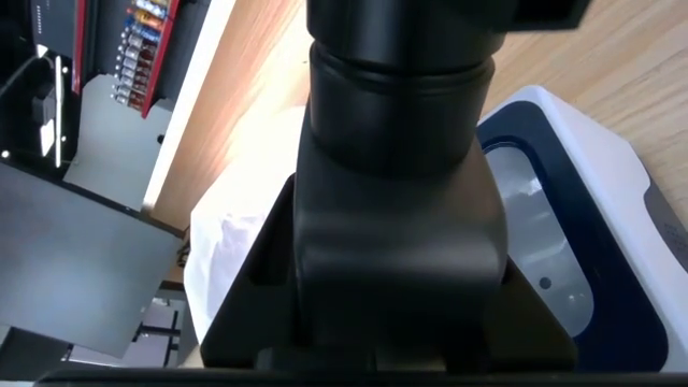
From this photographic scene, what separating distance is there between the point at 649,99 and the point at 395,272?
0.171 m

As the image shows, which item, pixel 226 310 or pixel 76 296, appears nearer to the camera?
pixel 226 310

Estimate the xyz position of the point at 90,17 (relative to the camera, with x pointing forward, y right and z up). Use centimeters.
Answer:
(178.4, -127.3, 89.5)

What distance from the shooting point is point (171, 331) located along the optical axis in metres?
1.127

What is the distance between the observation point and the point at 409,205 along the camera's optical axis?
2.49 inches

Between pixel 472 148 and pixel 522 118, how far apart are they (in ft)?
0.203

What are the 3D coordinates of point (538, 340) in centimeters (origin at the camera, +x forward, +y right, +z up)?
(6.9, 3.8, -2.8)

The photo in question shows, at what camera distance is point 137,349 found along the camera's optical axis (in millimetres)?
1043

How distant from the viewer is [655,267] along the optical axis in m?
0.087

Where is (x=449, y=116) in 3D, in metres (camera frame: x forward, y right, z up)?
(0.061, 0.018, 0.013)

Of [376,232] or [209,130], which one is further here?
[209,130]

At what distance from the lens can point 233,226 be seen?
455 millimetres

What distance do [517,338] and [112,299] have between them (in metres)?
0.827

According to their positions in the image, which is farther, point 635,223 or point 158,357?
point 158,357

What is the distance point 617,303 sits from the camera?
90 millimetres

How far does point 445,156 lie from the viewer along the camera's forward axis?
6.6 centimetres

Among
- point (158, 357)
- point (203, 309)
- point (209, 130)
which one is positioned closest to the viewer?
point (203, 309)

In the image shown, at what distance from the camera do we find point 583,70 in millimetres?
188

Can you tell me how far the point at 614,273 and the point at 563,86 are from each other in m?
0.141

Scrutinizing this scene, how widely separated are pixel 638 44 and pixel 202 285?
0.429 metres

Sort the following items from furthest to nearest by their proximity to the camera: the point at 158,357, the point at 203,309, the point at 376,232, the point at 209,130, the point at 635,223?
the point at 158,357 > the point at 209,130 > the point at 203,309 > the point at 635,223 > the point at 376,232

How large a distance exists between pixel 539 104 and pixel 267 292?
4.14 inches

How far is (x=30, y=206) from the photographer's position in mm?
560
